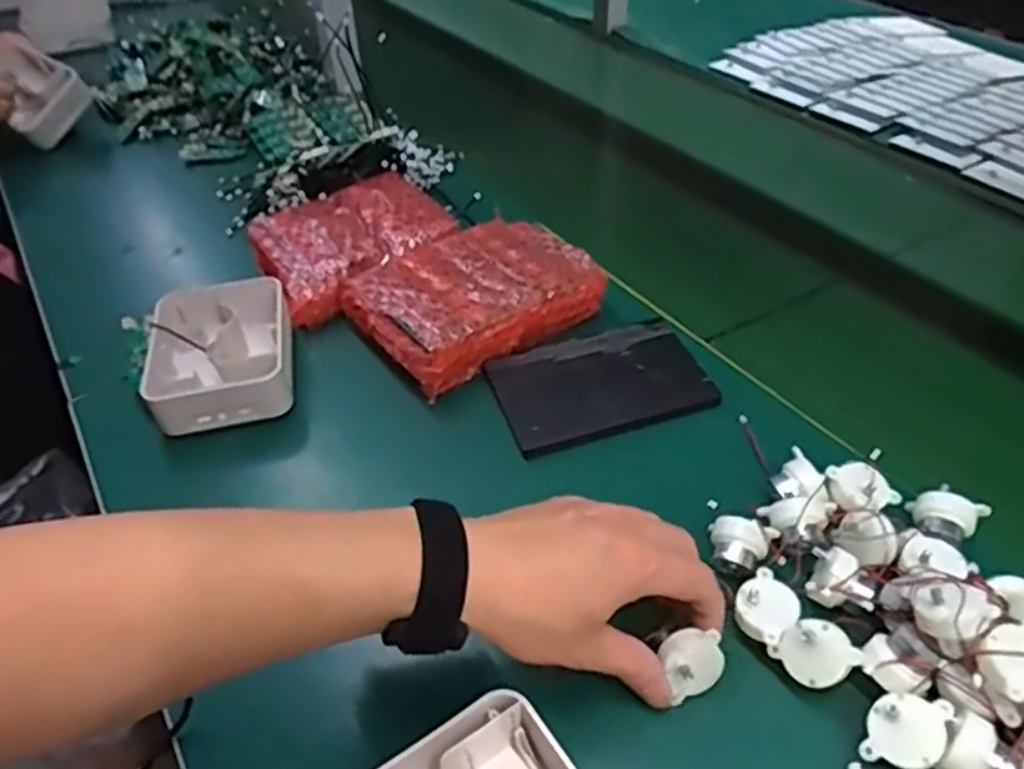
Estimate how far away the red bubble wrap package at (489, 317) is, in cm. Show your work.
Endpoints: (382, 349), (578, 247)
Actual span ≈ 18.0 cm
Span in pixels = √((578 − 382)² + (349 − 247)²) = 221 px
Focal length ≈ 780 px
Distance from the camera = focal length × actual span / span in pixels = 780 × 18.0 / 221 = 63.5 cm
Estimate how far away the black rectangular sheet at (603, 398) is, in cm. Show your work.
Endpoints: (502, 412), (693, 358)
Actual span ≈ 14.7 cm
Span in pixels = √((693 − 502)² + (412 − 358)²) = 198 px
Distance from the camera = focal length × actual span / span in pixels = 780 × 14.7 / 198 = 57.9 cm
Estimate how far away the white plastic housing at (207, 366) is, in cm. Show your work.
Endpoints: (216, 283), (216, 429)
Actual span ≈ 11.3 cm
Span in pixels = 429 − 283 = 146 px
Distance from the camera = focal length × actual span / span in pixels = 780 × 11.3 / 146 = 60.4 cm
